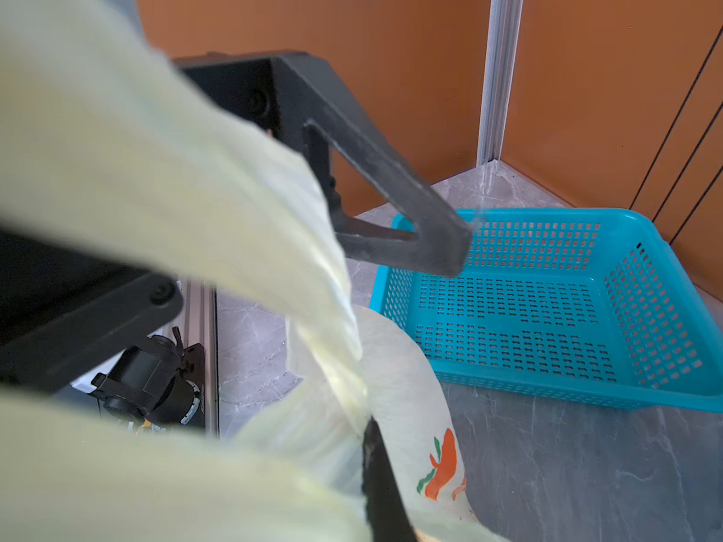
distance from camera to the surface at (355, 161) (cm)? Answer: 9.0
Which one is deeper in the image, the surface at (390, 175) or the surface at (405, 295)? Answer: surface at (405, 295)
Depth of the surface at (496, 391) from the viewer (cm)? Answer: 40.7
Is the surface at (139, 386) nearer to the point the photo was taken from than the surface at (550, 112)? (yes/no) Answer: Yes.
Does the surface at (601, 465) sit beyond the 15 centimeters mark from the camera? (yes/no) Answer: Yes.
